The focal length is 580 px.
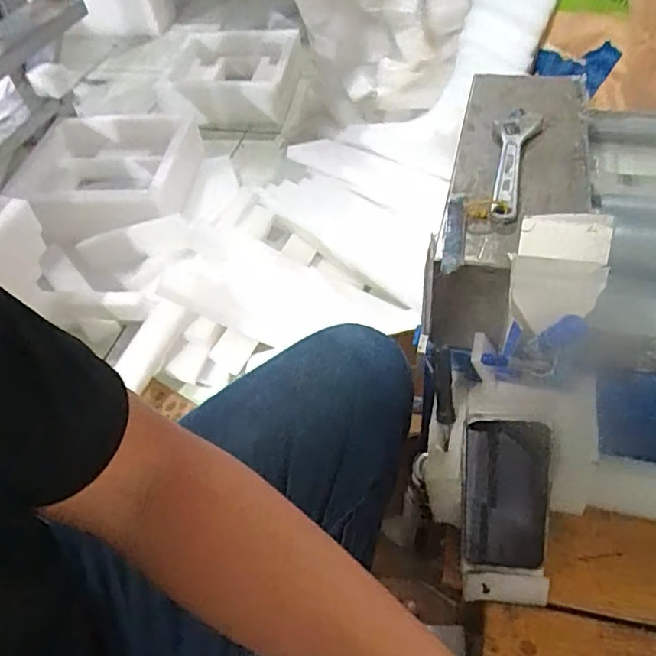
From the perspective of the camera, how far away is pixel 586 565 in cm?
60.2

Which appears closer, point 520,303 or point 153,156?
point 520,303

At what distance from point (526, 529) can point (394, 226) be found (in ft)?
2.40

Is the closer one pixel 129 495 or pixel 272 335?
pixel 129 495

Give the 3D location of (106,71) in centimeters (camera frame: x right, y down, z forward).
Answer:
(-86.4, -100.1, 228.1)

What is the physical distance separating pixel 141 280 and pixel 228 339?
28.2 cm

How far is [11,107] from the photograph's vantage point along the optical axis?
70.09 inches

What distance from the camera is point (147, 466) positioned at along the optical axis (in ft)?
1.12

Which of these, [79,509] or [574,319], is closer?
[79,509]

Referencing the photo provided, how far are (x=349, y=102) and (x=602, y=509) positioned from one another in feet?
4.75

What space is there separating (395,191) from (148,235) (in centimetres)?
57.2

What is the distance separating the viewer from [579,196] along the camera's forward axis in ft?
1.82

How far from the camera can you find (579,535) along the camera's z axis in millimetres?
619

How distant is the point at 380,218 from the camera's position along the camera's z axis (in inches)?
51.97

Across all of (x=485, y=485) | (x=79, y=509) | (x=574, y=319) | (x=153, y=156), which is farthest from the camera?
(x=153, y=156)

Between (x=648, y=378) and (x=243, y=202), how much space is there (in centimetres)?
121.0

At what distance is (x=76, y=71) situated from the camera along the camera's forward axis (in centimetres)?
231.5

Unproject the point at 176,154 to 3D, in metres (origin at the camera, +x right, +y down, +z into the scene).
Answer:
(-0.449, -0.515, 1.739)

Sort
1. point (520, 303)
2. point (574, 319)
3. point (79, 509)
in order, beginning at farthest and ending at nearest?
point (520, 303), point (574, 319), point (79, 509)

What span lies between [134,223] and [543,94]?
39.42 inches

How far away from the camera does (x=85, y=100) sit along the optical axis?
7.353 ft

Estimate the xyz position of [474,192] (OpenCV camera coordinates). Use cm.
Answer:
(14.0, -13.0, 56.0)

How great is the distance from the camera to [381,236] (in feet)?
4.26
